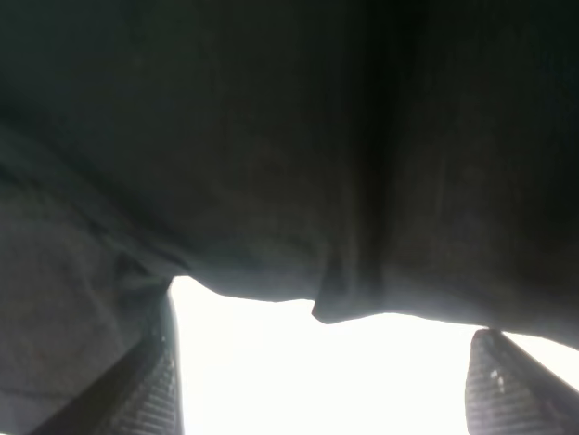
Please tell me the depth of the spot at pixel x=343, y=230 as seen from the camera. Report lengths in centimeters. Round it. 15 centimeters, roughly.
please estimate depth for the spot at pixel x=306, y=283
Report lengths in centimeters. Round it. The depth is 16 centimeters.
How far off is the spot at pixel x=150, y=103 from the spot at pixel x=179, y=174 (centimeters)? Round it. Looks like 2 centimeters.
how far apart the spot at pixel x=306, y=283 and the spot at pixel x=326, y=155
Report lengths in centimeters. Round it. 4 centimeters or so.
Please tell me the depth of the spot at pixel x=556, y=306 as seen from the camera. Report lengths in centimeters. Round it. Its depth is about 14 centimeters.
